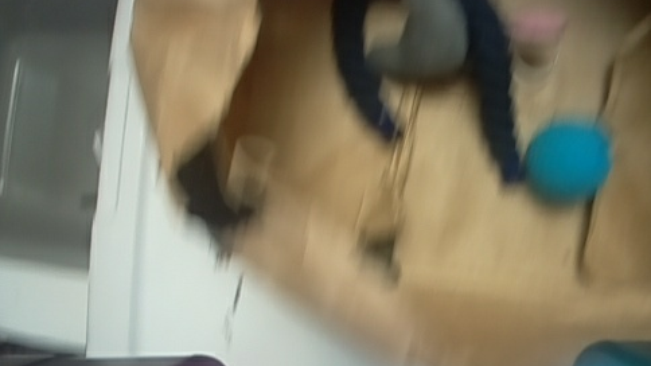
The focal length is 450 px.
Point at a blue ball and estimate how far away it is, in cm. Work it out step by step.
Location: (568, 155)
Edges: (526, 162), (611, 162)
Span in the image = 611 - 526 = 85 px
Physical span: about 3.9 cm
Distance from the camera = focal length * physical span / span in the image = 450 * 3.9 / 85 = 20.6 cm
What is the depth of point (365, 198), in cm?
23.5
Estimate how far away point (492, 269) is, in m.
0.24
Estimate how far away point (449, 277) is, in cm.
23.9
